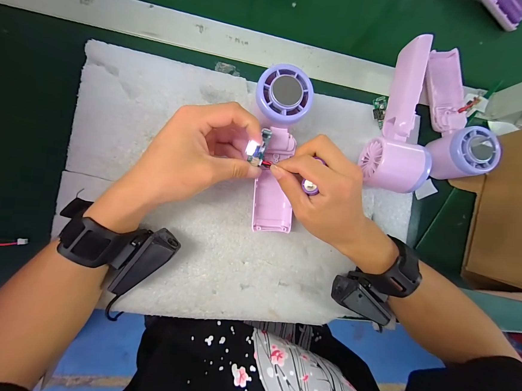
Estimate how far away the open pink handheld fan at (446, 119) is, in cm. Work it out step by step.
Endpoints: (450, 49), (468, 176)
True size ≈ 16.1 cm
Size in the image = sqrt((468 - 450)^2 + (176 - 49)^2) = 128 px
Focal length ≈ 220 px
Depth = focal length * true size / size in the image = 220 * 16.1 / 128 = 27.7 cm
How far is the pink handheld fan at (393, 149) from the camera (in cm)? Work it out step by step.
Endpoints: (413, 39), (411, 192)
True size ≈ 18.2 cm
Size in the image = sqrt((413 - 411)^2 + (192 - 39)^2) = 153 px
Depth = focal length * true size / size in the image = 220 * 18.2 / 153 = 26.2 cm
